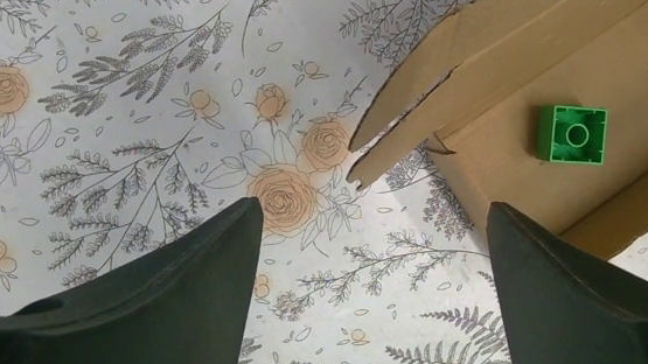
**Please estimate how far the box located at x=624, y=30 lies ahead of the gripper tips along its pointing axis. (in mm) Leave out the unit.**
165

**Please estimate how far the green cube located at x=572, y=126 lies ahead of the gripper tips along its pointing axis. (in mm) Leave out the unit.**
110

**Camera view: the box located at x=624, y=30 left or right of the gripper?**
right

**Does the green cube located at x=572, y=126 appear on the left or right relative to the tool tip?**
right

